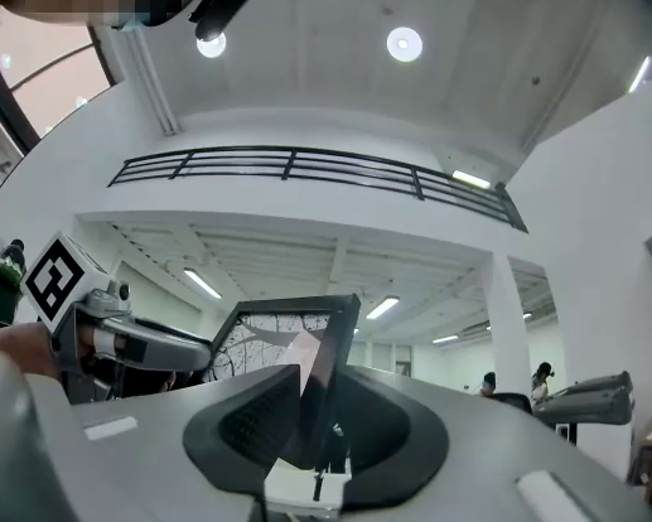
Input: What's the depth of point x=426, y=106 in this frame?
A. 3.08 m
B. 1.54 m
C. 0.77 m
Output: A
Input: What's the depth of point x=252, y=276 in this frame?
A. 0.69 m
B. 3.10 m
C. 1.47 m
D. 6.54 m
Output: B
Input: What's the depth of point x=425, y=346 in this frame?
A. 5.52 m
B. 8.77 m
Output: A
Input: What's the depth of point x=320, y=184 in this frame?
A. 0.81 m
B. 1.75 m
Output: B
Input: What's the depth of point x=478, y=368 in this frame?
A. 3.83 m
B. 7.98 m
Output: A
Input: What's the depth of point x=266, y=245 in this frame?
A. 2.30 m
B. 0.45 m
C. 0.77 m
D. 1.34 m
Output: A
Input: Is distance camera to point x=313, y=192 smaller than 3 m?
A. Yes
B. No
Output: A
